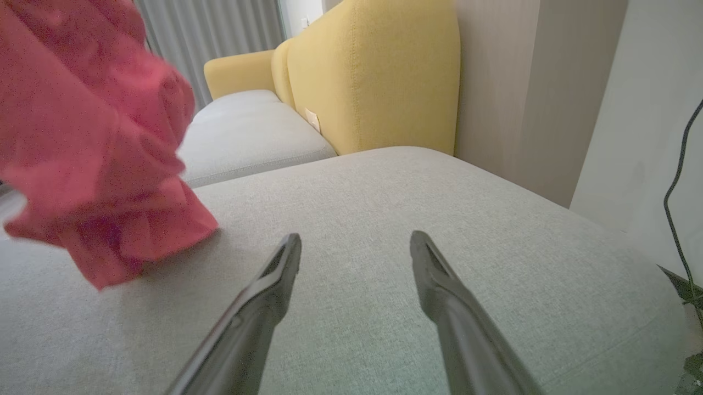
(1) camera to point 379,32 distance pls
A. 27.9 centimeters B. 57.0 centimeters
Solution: B
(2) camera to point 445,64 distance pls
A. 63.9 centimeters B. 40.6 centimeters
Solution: A
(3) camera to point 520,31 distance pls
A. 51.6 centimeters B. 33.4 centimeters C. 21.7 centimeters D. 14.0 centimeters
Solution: A
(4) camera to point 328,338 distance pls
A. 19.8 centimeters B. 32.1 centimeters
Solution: A
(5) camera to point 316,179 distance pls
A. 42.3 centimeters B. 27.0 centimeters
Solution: A
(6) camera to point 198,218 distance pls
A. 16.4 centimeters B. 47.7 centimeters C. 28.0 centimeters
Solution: C
